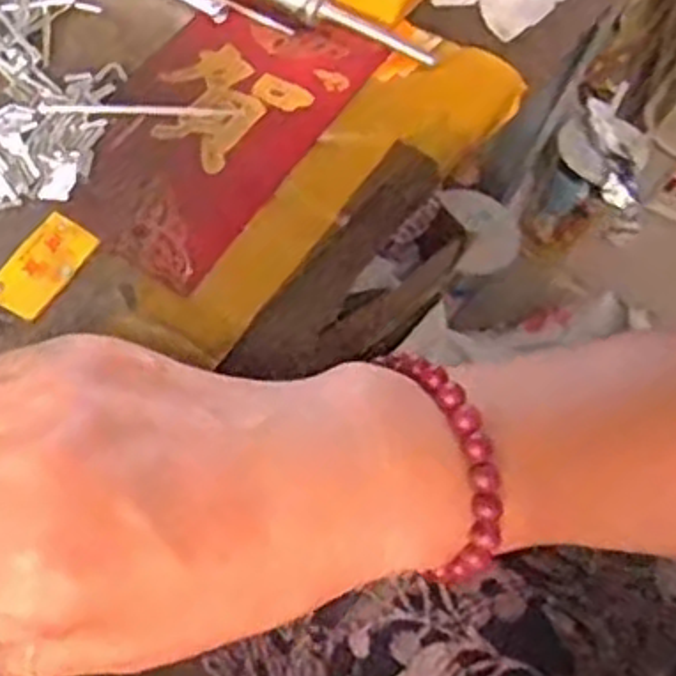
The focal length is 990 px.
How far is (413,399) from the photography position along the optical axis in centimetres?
29.7

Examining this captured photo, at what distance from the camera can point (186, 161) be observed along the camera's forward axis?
0.405 m

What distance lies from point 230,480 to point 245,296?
0.125 metres

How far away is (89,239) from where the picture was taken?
0.380m

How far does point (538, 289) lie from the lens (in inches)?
44.39

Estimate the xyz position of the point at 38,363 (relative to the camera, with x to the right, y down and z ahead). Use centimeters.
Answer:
(-8.2, 0.7, 26.5)

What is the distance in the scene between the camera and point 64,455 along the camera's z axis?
0.796ft

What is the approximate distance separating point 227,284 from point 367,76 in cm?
13.3

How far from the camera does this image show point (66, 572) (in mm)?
237

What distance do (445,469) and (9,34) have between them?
27.3cm

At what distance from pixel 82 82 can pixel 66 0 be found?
0.134ft

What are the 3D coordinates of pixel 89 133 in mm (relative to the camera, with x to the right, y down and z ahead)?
(-105, -86, 401)

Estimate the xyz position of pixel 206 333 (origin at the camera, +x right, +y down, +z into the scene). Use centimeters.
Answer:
(-4.9, -0.2, 36.4)

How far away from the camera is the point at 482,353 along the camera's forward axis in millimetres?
965

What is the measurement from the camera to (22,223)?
37.8 cm

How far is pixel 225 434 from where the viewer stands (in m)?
0.267
